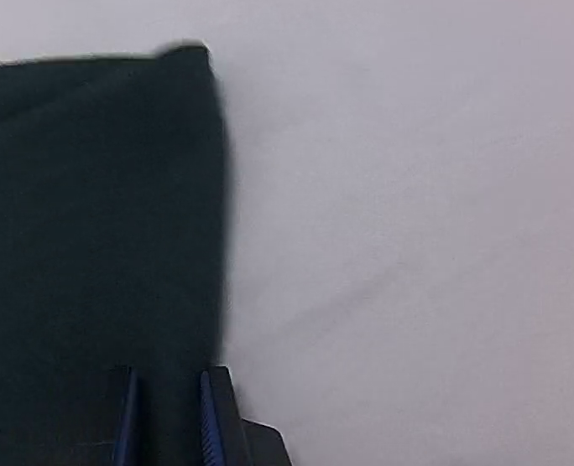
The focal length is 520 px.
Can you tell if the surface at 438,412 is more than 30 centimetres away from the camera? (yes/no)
No.

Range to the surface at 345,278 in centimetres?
Approx. 16.9 centimetres.

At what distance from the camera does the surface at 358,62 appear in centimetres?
Approx. 21.4 centimetres.

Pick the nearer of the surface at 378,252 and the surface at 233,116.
The surface at 378,252.

